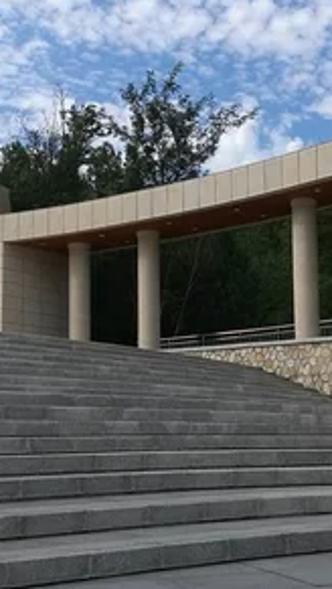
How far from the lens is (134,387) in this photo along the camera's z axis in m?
13.4

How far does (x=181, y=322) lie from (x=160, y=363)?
17827 millimetres

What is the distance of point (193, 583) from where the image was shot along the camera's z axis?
5173 mm

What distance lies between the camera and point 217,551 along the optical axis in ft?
19.1

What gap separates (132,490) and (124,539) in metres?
1.82

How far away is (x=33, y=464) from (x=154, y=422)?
2.32 meters

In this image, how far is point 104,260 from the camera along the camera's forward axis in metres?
34.9

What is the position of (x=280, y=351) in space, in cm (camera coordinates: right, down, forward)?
(252, 125, 1989)

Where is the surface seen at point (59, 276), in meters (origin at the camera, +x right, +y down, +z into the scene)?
(-3.55, -0.61, 30.86)

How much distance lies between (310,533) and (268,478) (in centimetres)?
214

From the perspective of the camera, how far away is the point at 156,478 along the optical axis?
7.86 meters

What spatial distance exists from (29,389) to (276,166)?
1274 cm

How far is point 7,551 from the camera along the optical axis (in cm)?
543

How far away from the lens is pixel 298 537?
619 cm

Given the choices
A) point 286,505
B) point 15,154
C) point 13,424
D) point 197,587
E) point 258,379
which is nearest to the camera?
point 197,587

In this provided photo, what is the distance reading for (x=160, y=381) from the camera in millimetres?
14624

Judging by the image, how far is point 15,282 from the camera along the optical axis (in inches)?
1135

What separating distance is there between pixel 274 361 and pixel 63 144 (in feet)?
92.3

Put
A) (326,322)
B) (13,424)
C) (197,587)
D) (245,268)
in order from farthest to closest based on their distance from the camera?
(245,268) > (326,322) > (13,424) > (197,587)

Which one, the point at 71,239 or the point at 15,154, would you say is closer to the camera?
the point at 71,239

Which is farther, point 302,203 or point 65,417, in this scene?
point 302,203

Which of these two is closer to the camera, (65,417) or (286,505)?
(286,505)

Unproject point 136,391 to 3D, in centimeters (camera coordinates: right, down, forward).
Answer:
(-42, 139, 1300)
